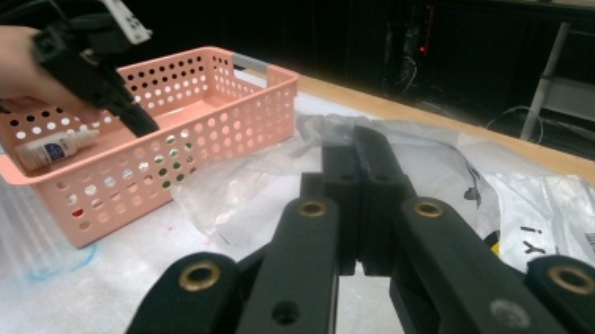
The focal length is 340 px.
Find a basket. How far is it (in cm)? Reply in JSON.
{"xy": [221, 117], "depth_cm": 35.7}
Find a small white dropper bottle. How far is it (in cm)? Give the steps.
Location: (57, 147)
Edges: (55, 135), (63, 159)
Size in the image = √((63 - 55)² + (159 - 135)²) = 25 px
Real size ≈ 2.9 cm
Depth = focal length × real size / size in the image = 340 × 2.9 / 25 = 39.4 cm
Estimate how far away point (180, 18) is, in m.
1.169
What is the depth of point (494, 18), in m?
1.655
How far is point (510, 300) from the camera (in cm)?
4.9
